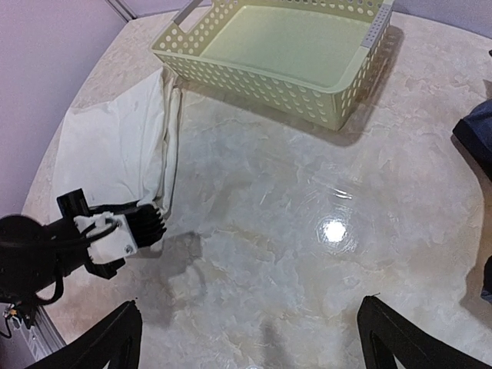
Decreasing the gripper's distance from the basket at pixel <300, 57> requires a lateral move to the right.
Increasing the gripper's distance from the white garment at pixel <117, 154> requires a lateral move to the right.
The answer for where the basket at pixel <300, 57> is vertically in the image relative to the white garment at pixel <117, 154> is up.
